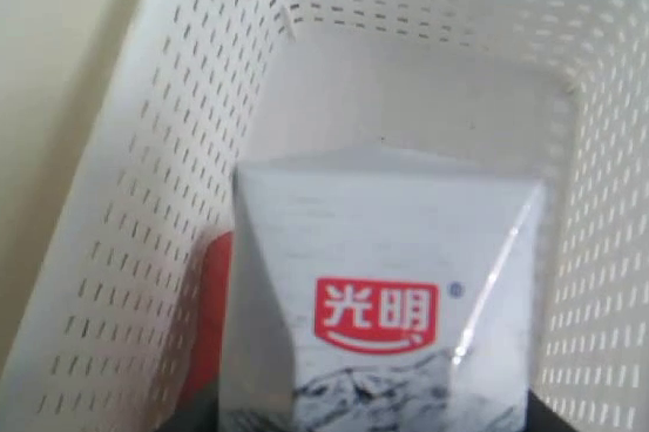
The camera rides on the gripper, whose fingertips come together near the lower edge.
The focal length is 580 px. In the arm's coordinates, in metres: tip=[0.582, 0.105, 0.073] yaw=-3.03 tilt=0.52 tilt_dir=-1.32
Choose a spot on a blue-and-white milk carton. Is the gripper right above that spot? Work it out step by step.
Blue-and-white milk carton: at (386, 351)
Spot straight below the gripper: (367, 421)
Error right in the image: about 0.004 m
Error up in the image: about 0.015 m
Image right, in the arm's axes = (cos(yaw), sin(yaw)) = (cos(-3.03), sin(-3.03)) = (-0.994, -0.111)
Image up, in the arm's axes = (-sin(yaw), cos(yaw)) = (0.111, -0.994)
Move = error right * image right + error up * image up = 0.004 * (-0.994, -0.111) + 0.015 * (0.111, -0.994) = (-0.002, -0.015) m
Target = tip + move = (0.582, 0.105) + (-0.002, -0.015) = (0.580, 0.090) m
Distance to move = sqrt((-0.002)^2 + (-0.015)^2) = 0.015 m
Lined up (within 0.02 m)? 0.015 < 0.02, so yes
